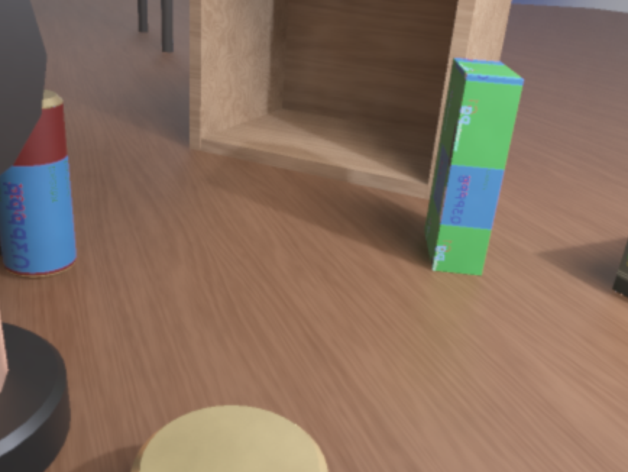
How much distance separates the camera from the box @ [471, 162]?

50.9 centimeters

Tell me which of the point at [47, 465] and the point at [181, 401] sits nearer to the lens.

The point at [47, 465]

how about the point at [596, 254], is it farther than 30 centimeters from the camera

Yep

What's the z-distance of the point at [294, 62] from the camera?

97.8 centimeters

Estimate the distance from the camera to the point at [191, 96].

80.0 centimeters

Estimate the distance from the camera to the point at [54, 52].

143.5 centimeters

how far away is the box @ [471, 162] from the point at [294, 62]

53.4 centimeters

